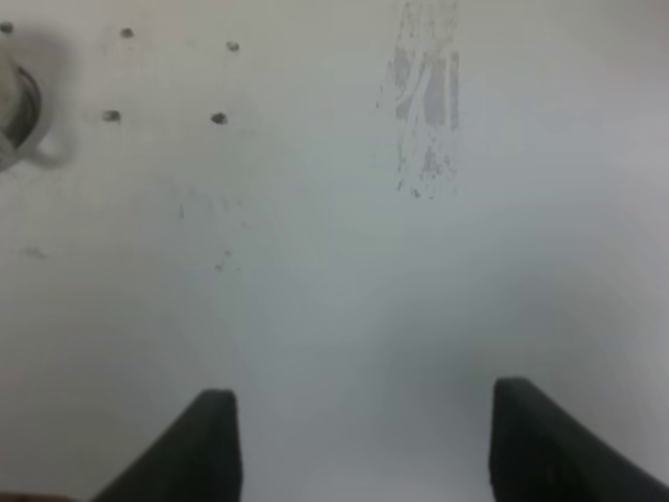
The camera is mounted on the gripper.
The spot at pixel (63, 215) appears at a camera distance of 39.2 centimeters.
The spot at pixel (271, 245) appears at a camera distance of 38.6 centimeters.
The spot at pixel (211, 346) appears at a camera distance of 35.9 centimeters.
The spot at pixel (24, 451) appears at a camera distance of 33.5 centimeters.
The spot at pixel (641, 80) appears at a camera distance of 44.6 centimeters.
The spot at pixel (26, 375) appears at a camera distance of 35.1 centimeters.
